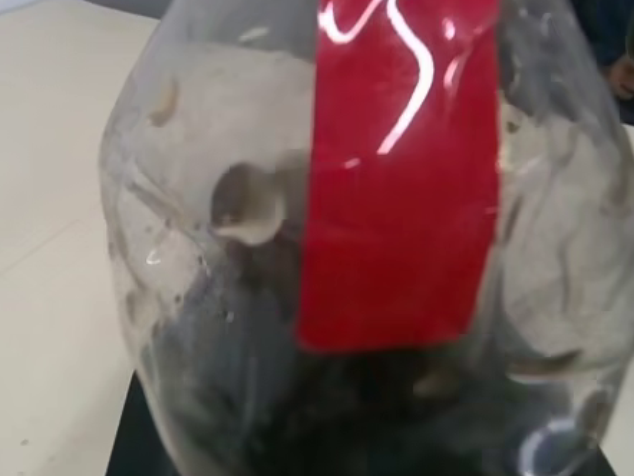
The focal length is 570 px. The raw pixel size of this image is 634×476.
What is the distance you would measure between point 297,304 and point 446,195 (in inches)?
0.89

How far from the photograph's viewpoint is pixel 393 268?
2.82 inches

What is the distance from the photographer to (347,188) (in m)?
0.07

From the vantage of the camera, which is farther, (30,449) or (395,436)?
(30,449)

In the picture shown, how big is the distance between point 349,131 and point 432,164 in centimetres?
1.1

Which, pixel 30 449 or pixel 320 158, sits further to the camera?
pixel 30 449

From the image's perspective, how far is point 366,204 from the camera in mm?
70

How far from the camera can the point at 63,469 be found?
0.759ft

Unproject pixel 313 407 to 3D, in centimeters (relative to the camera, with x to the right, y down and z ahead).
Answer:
(0.0, 1.9, 6.4)

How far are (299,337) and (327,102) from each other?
0.100 ft

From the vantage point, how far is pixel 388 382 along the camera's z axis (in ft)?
0.21

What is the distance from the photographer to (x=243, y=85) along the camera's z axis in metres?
0.18

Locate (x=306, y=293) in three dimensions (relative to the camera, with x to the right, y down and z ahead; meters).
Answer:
(-0.001, 0.007, 0.072)

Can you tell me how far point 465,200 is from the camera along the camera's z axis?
0.235ft

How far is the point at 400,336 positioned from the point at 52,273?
302 millimetres

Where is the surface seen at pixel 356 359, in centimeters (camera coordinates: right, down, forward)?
(0.4, 1.4, 6.5)

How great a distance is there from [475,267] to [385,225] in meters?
0.01

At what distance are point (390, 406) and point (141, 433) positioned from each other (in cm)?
3.0

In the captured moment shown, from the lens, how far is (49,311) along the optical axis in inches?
11.79

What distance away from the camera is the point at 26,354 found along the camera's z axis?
0.902 ft
